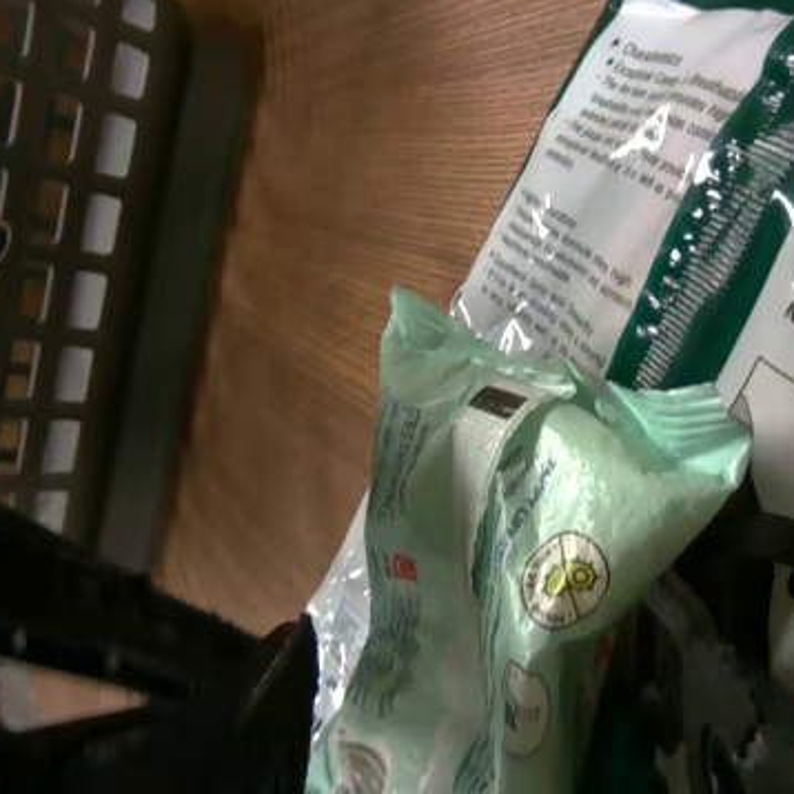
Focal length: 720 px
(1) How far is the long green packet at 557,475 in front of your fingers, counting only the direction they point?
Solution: roughly 0.014m
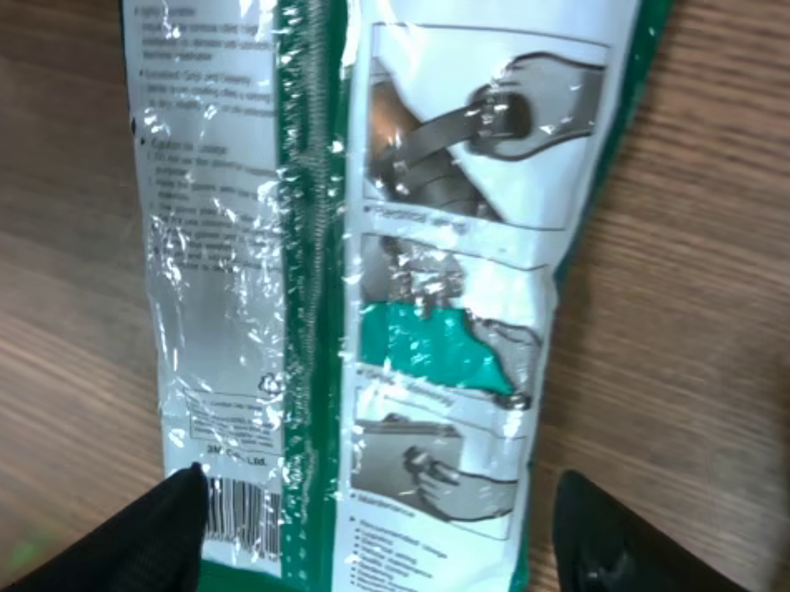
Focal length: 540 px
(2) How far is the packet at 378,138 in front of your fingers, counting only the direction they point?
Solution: roughly 0.058m
